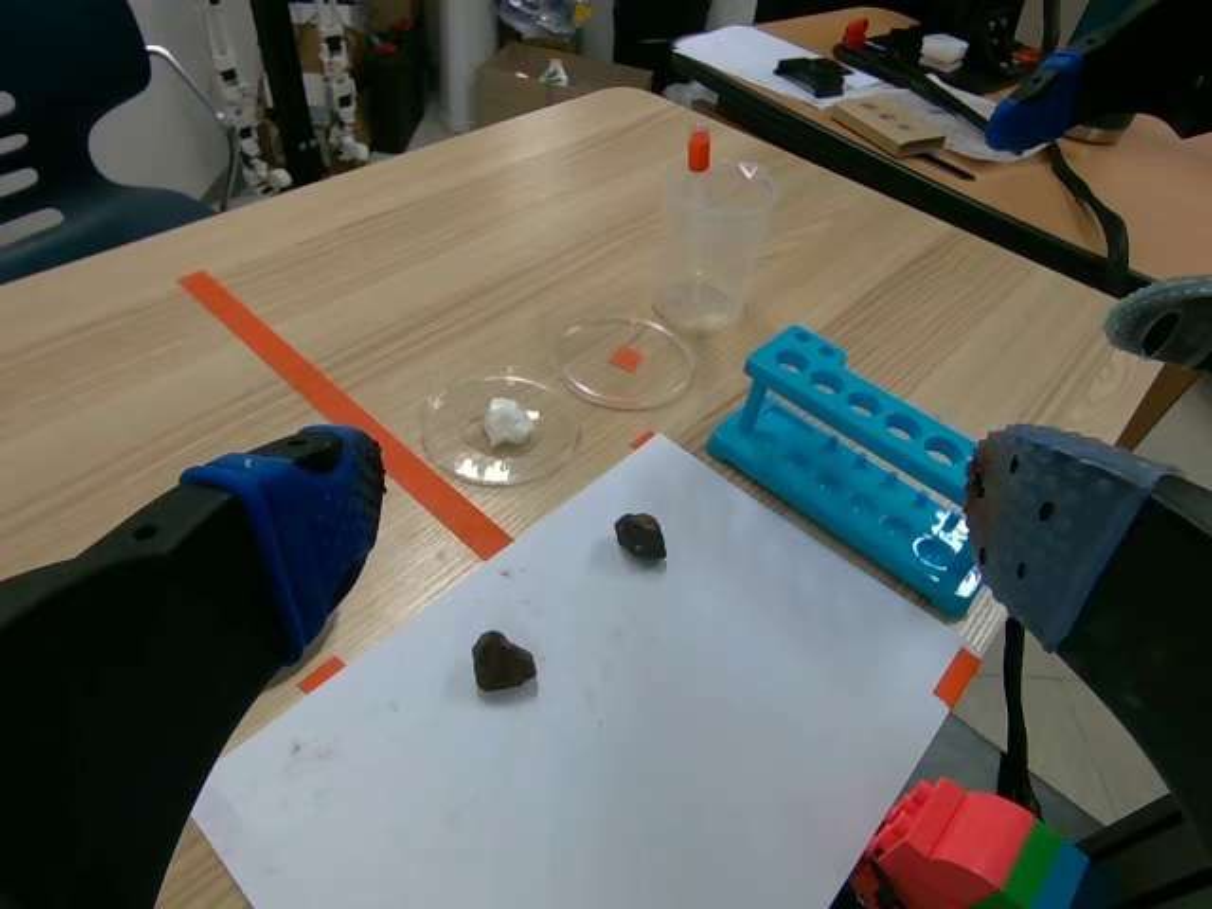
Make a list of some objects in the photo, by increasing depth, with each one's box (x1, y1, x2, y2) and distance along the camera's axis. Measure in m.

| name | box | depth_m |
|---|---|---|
| red toy block | [930, 793, 1036, 905] | 0.282 |
| red toy block | [867, 778, 966, 879] | 0.288 |
| dark brown rock | [472, 631, 536, 691] | 0.319 |
| white paper sheet | [195, 437, 960, 909] | 0.336 |
| dark brown rock | [615, 513, 667, 561] | 0.375 |
| orange-capped tube | [687, 123, 710, 172] | 0.411 |
| clear petri dish | [422, 375, 579, 485] | 0.431 |
| blue test tube rack | [708, 326, 981, 617] | 0.447 |
| clear plastic cup | [655, 161, 778, 333] | 0.462 |
| clear petri dish | [557, 316, 693, 409] | 0.495 |
| cardboard box | [829, 97, 945, 157] | 0.844 |
| dark blue chair | [0, 0, 237, 284] | 0.927 |
| white paper sheet | [674, 27, 884, 108] | 1.007 |
| cardboard box | [475, 44, 651, 127] | 2.184 |

